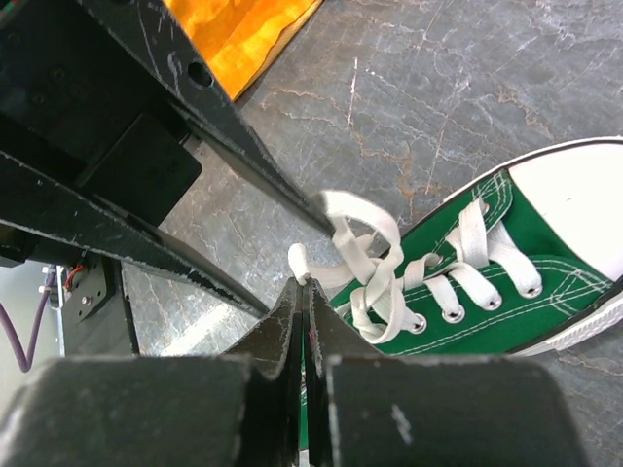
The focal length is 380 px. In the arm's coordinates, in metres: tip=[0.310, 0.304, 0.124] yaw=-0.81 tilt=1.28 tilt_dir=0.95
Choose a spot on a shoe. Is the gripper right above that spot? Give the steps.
Shoe: pixel (511, 269)
Spot straight below the gripper: (349, 302)
Offset right in the picture ≈ 0.070 m
Offset up in the picture ≈ 0.009 m
Picture right, in the arm's axes = (cos(yaw), sin(yaw)) = (cos(-0.81), sin(-0.81)) = (0.689, -0.724)
Picture up, in the arm's axes = (-sin(yaw), cos(yaw)) = (0.724, 0.689)
Move = offset right * picture right + offset up * picture up = 0.070 * (0.689, -0.724) + 0.009 * (0.724, 0.689) = (0.055, -0.044) m
New position = tip + move = (0.310, 0.304) + (0.055, -0.044) = (0.365, 0.260) m
Distance to move = sqrt(0.055^2 + (-0.044)^2) = 0.070 m
Lined up (within 0.02 m)? 0.070 >= 0.02, so no
